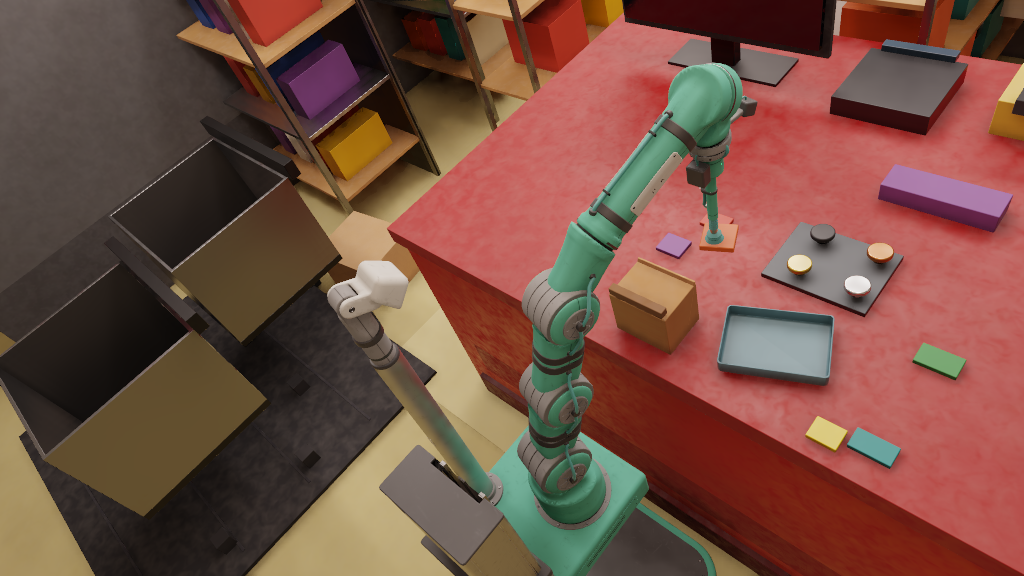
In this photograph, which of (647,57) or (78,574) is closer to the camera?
(647,57)

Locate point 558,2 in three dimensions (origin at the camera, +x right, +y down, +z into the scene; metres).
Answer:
(0.198, -1.217, 2.843)

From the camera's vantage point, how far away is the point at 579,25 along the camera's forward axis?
2.875 m

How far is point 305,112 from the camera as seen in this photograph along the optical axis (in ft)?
10.255

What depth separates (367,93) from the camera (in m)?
3.192

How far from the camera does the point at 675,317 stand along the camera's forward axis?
56.97 inches

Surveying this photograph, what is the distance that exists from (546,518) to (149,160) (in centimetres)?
295.8

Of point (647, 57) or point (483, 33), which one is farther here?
point (483, 33)

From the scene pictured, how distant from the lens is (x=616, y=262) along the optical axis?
173.0 centimetres

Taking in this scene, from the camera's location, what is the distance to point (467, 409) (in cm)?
266.6

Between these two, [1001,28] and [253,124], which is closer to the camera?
[1001,28]

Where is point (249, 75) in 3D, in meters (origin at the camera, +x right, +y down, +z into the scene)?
(-1.295, -1.049, 3.292)

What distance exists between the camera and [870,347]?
1393 mm

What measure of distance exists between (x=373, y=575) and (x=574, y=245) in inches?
71.34

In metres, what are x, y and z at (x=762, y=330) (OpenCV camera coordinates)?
(0.557, 0.095, 1.484)

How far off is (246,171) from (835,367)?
2356mm

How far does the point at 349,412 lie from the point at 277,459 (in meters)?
0.341

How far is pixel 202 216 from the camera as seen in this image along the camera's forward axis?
2882 mm

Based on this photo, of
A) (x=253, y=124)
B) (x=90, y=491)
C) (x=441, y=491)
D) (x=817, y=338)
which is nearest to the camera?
(x=441, y=491)

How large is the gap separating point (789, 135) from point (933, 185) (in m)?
0.412

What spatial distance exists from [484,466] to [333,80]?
1933mm

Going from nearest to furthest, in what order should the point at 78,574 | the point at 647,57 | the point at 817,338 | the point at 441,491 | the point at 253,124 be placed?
the point at 441,491 → the point at 817,338 → the point at 647,57 → the point at 78,574 → the point at 253,124

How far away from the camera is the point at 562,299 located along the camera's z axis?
40.04 inches
